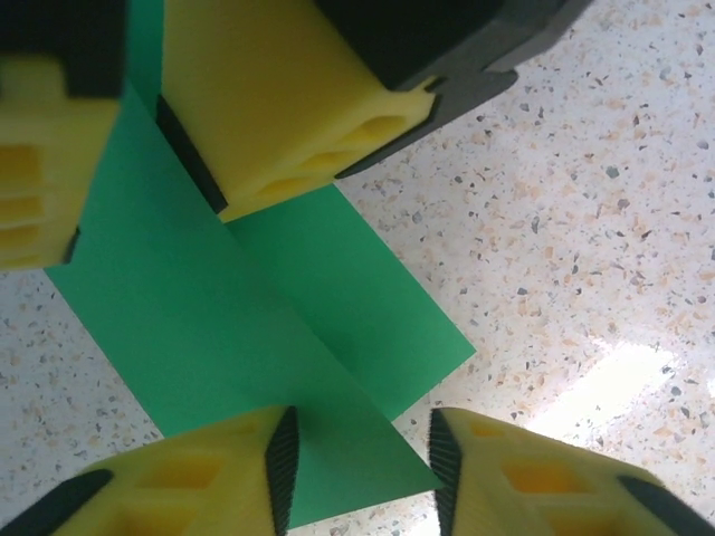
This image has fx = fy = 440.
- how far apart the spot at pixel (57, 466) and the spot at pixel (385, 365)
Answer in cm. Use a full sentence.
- The straight-line distance between the spot at pixel (57, 466) and the spot at pixel (385, 365) is 11.6 centimetres.
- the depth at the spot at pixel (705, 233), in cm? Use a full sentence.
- From the lens, the spot at pixel (705, 233) is about 13.1 centimetres away.
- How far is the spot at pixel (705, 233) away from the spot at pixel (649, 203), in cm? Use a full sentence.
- Measured point to point, the spot at pixel (705, 233) and the spot at pixel (649, 203) are 1.9 centimetres apart.
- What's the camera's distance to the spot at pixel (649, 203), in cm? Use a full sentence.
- Measured from the camera, the spot at pixel (649, 203) is 13.3 centimetres away.
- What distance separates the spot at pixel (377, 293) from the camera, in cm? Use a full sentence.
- The photo places the spot at pixel (377, 293) at a depth of 13.8 centimetres.
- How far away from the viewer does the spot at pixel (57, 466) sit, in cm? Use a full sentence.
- The estimated depth of the spot at pixel (57, 466) from the camera is 14.4 centimetres.
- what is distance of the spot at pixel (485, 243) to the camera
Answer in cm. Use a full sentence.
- Relative to the camera, the spot at pixel (485, 243) sits at a depth of 13.7 centimetres.
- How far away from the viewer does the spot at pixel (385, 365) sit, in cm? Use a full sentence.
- The distance between the camera and the spot at pixel (385, 365) comes out to 13.6 centimetres.
